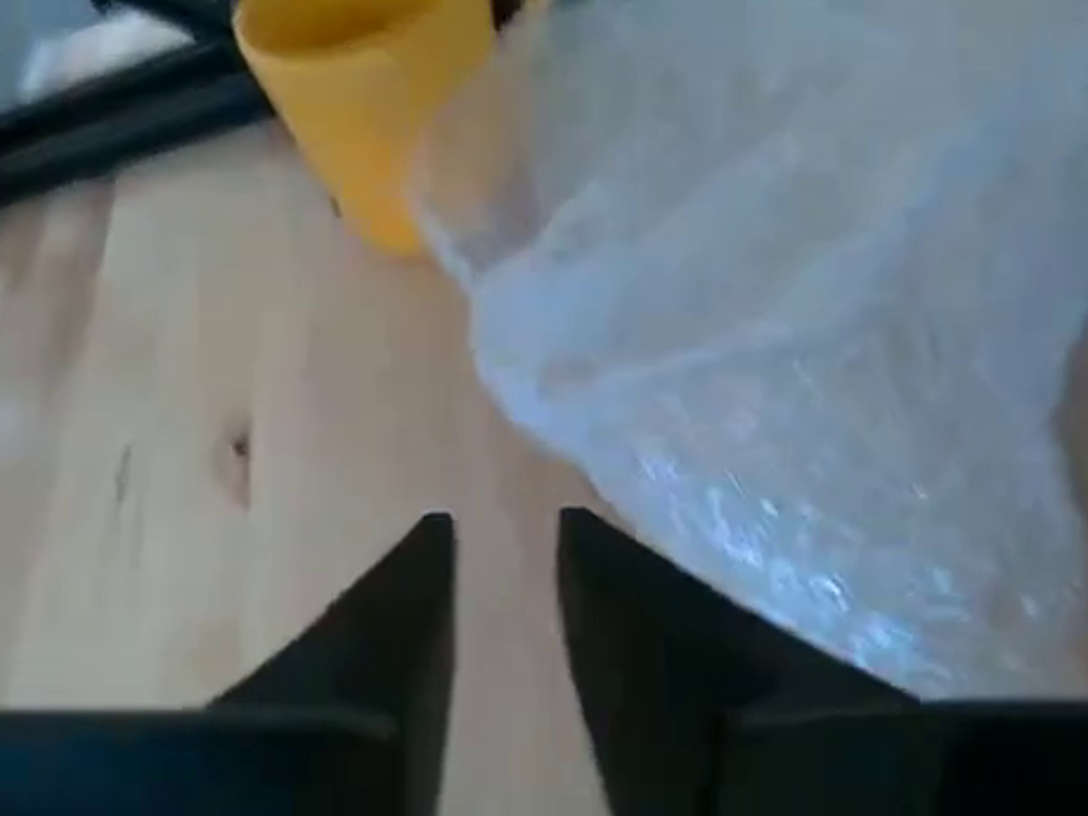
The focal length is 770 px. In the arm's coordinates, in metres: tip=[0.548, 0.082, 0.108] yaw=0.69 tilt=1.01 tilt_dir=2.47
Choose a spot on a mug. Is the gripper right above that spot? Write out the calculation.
Mug: pixel (365, 98)
Where the gripper would land: (621, 736)
Offset right in the picture ≈ -0.049 m
Offset up in the picture ≈ 0.181 m
Picture right, in the arm's axes = (cos(yaw), sin(yaw)) = (cos(0.69), sin(0.69)) = (0.771, 0.637)
Picture up, in the arm's axes = (-sin(yaw), cos(yaw)) = (-0.637, 0.771)
Move = offset right × picture right + offset up × picture up = -0.049 × (0.771, 0.637) + 0.181 × (-0.637, 0.771) = (-0.153, 0.108) m
New position = tip + move = (0.548, 0.082) + (-0.153, 0.108) = (0.395, 0.190) m
Distance to move = √((-0.153)² + 0.108²) = 0.187 m
Lined up (within 0.02 m)? 0.187 ≥ 0.02, so no
